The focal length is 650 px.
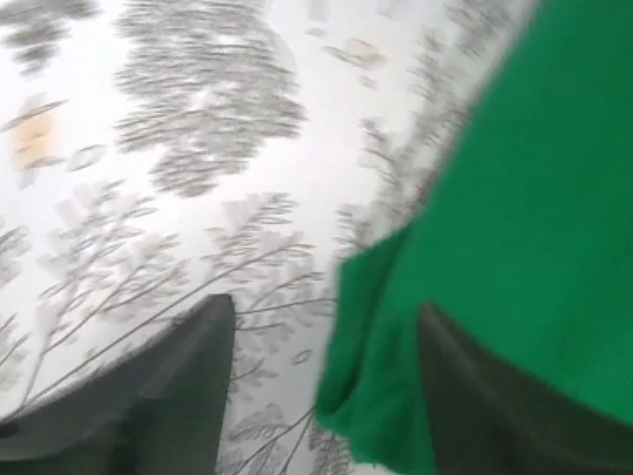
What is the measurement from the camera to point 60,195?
0.186 meters

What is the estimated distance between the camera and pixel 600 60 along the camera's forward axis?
174 millimetres

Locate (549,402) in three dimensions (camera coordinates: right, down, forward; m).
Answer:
(0.031, 0.022, 0.087)

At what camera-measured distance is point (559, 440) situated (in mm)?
71

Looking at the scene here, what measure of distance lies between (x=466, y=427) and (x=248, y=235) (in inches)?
4.23

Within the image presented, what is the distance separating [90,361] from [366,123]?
10.4cm

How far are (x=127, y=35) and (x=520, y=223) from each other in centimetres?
12.3

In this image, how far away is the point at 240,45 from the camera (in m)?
0.189

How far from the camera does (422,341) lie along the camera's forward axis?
5.25 inches

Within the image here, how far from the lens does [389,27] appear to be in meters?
0.191

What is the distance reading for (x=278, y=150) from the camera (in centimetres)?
18.9

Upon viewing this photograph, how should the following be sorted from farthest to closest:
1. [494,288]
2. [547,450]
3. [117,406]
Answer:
[494,288] → [117,406] → [547,450]

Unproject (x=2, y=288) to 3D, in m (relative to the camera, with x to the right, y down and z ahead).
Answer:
(-0.089, 0.014, 0.185)

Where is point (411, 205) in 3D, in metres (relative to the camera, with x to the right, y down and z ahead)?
(0.028, -0.009, 0.190)

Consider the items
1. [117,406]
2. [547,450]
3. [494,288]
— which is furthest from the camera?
[494,288]

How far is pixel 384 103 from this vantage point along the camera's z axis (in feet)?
0.625

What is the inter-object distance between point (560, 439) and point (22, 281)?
159 millimetres

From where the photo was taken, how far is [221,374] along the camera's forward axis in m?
0.136

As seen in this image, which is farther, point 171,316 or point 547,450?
point 171,316

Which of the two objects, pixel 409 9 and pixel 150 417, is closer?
pixel 150 417

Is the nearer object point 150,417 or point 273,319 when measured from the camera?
point 150,417

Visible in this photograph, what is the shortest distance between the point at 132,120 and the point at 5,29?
0.045m

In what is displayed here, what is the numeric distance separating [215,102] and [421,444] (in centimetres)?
11.3
